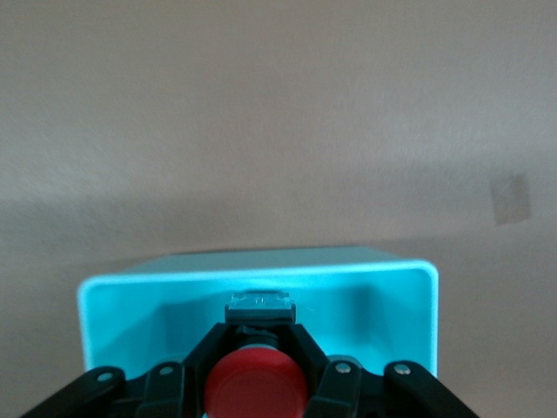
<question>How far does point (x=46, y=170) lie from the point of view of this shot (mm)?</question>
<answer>roughly 194 mm</answer>
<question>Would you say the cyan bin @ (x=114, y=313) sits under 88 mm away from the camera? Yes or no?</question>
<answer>no</answer>
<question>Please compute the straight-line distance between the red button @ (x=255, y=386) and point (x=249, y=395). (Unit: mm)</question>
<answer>roughly 3 mm</answer>
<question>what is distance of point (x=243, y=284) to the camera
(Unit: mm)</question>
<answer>roughly 208 mm</answer>
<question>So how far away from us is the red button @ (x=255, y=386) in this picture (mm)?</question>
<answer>roughly 103 mm</answer>
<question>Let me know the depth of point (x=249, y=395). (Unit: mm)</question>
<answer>roughly 102 mm</answer>
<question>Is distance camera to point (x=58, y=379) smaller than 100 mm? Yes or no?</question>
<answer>no</answer>
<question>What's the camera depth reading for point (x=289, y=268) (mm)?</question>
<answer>roughly 163 mm</answer>
